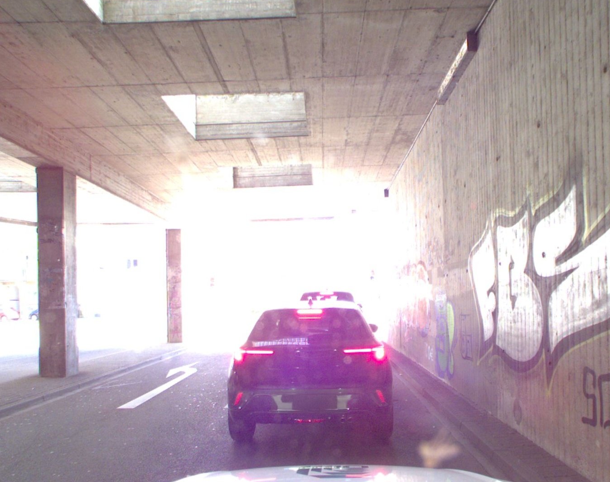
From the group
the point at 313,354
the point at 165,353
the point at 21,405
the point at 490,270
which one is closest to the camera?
the point at 313,354

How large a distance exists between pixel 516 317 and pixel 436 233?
349cm

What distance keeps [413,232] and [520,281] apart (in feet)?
18.2

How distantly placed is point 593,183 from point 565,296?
939mm

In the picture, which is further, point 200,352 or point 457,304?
point 200,352

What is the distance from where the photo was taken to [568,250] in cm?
360

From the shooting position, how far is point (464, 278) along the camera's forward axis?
6.17 metres

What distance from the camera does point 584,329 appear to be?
327cm

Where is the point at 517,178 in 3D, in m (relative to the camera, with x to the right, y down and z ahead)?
(2.25, -0.63, 4.63)

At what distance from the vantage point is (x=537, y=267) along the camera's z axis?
13.4 ft

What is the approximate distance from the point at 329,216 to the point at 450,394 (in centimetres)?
1214

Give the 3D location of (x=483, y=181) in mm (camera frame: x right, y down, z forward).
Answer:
(2276, -720, 5603)

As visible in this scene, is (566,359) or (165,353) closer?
(566,359)

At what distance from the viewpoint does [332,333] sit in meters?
4.42

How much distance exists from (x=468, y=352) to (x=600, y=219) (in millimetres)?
3312

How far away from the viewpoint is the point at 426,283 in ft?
28.2

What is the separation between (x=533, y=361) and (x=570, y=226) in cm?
140

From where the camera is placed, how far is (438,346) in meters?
7.66

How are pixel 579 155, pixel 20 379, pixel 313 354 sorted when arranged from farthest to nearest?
1. pixel 20 379
2. pixel 313 354
3. pixel 579 155

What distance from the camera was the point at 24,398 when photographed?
6.64 metres

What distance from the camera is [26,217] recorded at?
17.4 metres

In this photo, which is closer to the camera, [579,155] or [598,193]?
[598,193]

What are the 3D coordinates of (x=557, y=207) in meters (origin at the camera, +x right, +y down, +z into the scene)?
(2.22, -0.27, 3.80)
